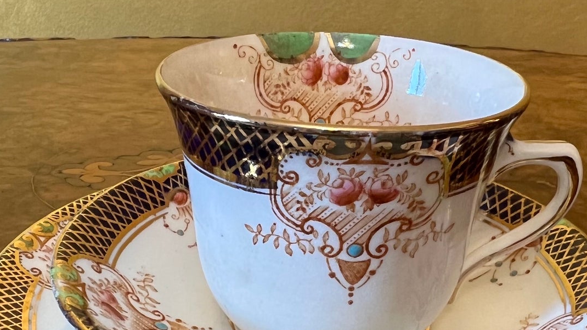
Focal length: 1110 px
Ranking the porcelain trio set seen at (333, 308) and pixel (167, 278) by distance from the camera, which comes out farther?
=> Looks like pixel (167, 278).
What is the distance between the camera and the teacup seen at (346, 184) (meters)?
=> Roughly 0.248 meters.
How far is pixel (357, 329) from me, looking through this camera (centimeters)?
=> Approximately 27.0 centimeters.
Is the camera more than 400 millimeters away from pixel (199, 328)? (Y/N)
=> N
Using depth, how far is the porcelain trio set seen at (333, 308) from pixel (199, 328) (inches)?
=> Somewhere around 1.7 inches.
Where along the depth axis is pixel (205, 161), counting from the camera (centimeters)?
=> Depth: 26.0 centimeters.
